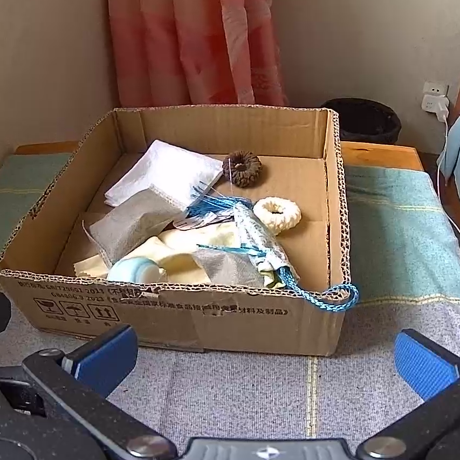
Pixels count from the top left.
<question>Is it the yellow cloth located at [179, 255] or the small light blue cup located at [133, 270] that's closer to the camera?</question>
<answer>the small light blue cup</answer>
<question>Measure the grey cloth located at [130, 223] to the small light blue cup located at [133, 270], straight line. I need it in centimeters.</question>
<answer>approx. 7.0 centimeters</answer>
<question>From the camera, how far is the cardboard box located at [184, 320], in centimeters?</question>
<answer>approx. 25.7 centimeters</answer>
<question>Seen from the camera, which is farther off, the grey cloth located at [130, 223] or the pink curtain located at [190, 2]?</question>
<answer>the pink curtain</answer>
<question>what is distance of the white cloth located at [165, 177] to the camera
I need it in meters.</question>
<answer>approx. 0.389 meters</answer>
